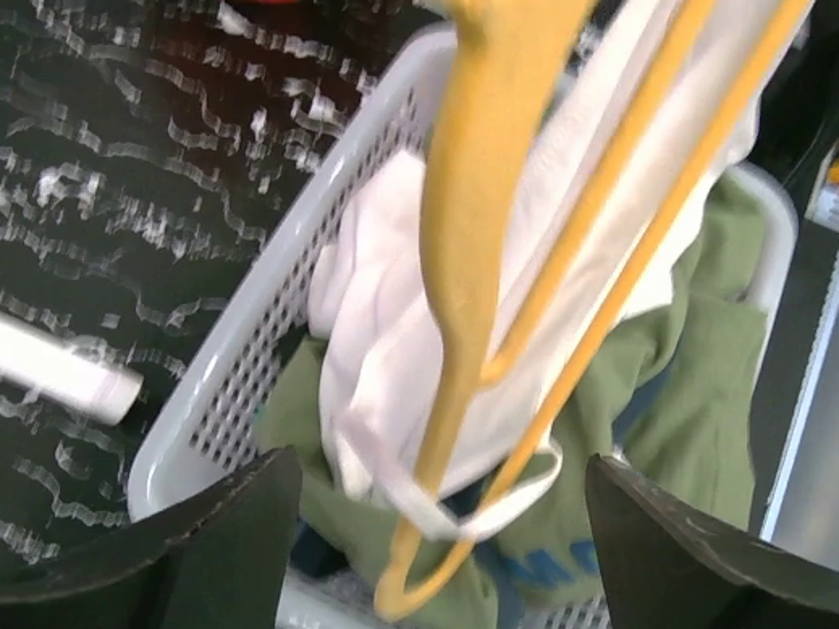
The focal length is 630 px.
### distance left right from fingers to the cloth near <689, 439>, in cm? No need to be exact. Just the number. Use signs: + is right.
+12

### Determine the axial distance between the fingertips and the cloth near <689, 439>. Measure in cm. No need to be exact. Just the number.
10

